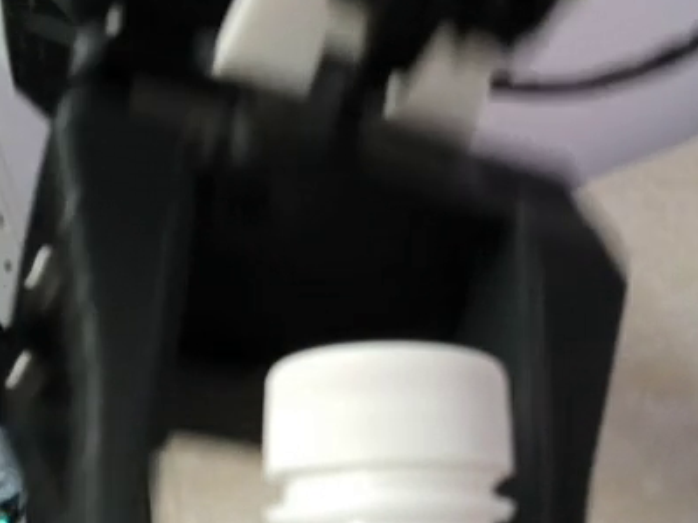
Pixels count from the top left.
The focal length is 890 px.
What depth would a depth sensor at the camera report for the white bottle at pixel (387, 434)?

7.8 centimeters.

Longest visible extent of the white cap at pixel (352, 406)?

2.4 centimeters.

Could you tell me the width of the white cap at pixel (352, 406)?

1.1 centimeters.

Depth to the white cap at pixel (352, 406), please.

8.0 centimeters.

